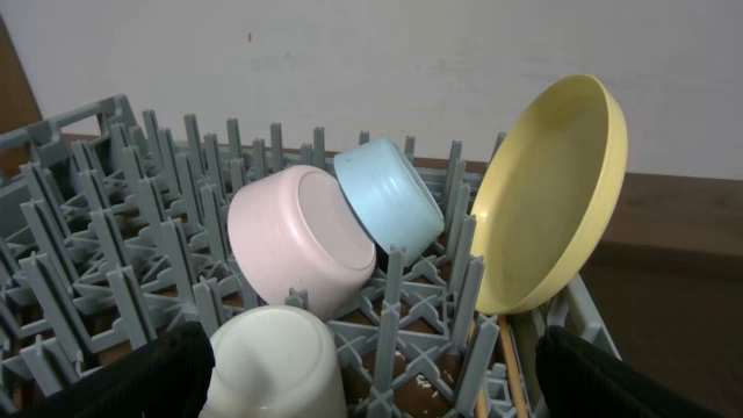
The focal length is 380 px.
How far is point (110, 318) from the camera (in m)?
0.292
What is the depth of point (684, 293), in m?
0.367
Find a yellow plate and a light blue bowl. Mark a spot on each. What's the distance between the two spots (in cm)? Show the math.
Yellow plate: at (546, 201), depth ≈ 29.0 cm
Light blue bowl: at (388, 195), depth ≈ 28.8 cm
Offset across the image ≈ 12.2 cm
Depth offset = 29.0 - 28.8 = 0.2 cm
Distance = √(offset across the image² + depth offset²) = √(12.2² + 0.2²) = 12.2 cm
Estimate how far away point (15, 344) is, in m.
0.269
